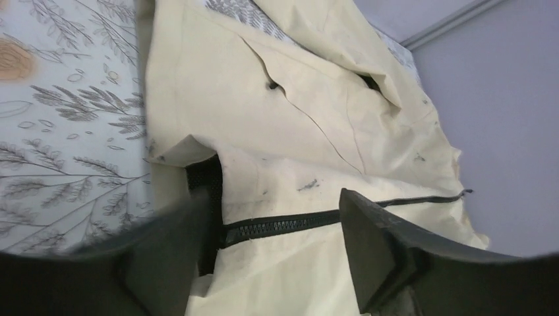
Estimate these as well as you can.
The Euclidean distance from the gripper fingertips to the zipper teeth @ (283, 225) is 0.039 m.
